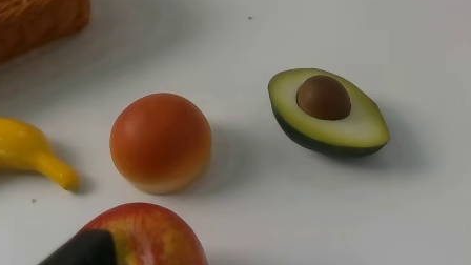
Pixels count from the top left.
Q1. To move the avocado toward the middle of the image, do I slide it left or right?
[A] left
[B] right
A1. A

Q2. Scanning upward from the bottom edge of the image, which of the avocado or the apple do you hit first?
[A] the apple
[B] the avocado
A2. A

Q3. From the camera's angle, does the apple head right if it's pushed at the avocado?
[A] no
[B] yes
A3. B

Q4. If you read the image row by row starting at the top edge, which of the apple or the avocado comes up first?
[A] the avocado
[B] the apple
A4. A

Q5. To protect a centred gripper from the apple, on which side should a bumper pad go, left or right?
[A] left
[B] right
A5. A

